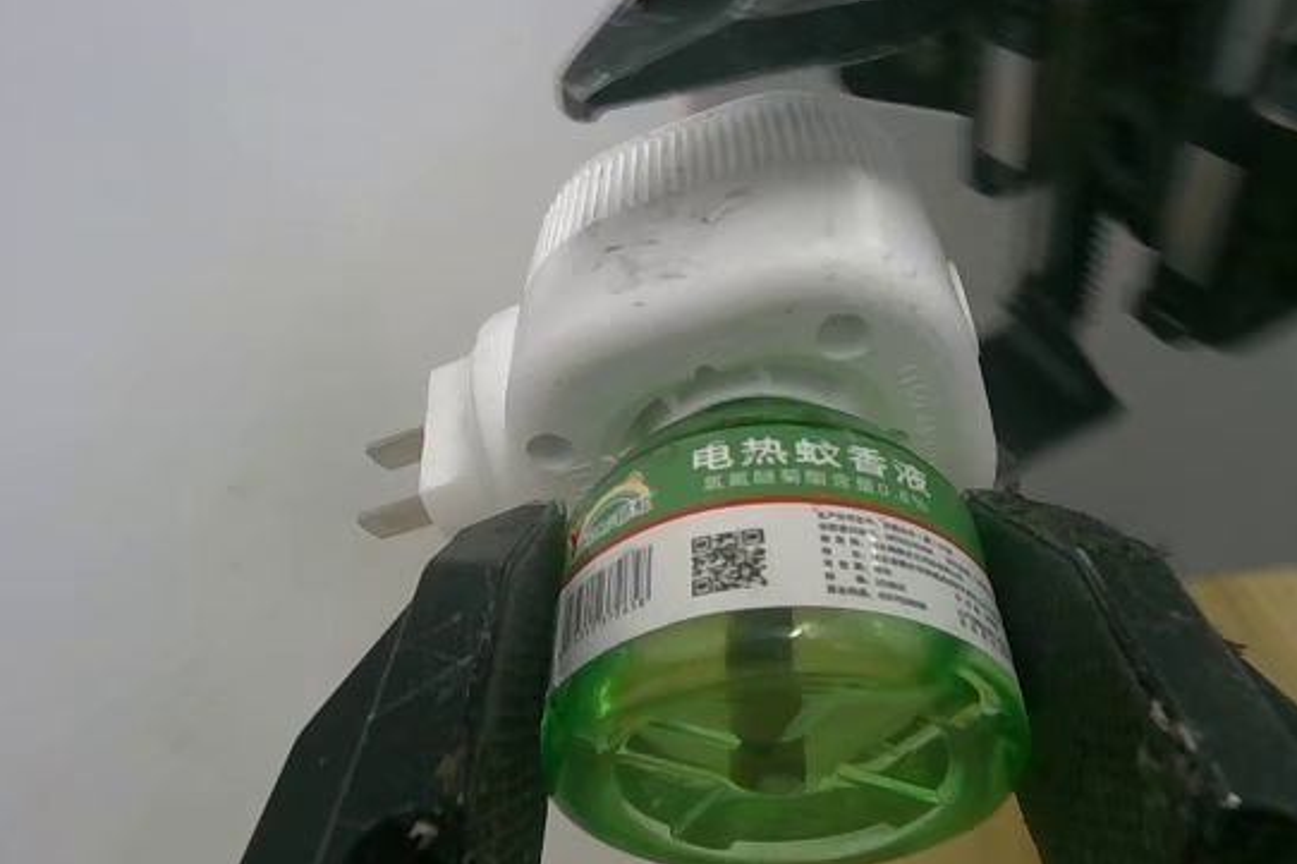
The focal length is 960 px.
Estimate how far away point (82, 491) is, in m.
0.168
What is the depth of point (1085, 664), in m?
0.069
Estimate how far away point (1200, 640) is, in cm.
6.6
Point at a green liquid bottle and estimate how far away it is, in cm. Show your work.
Location: (786, 697)
Opposite edges: (558, 636), (1001, 636)
Size in pixels = 1001 - 558 = 443 px
True size ≈ 3.5 cm
Depth = focal length · true size / size in pixels = 960 · 3.5 / 443 = 7.6 cm
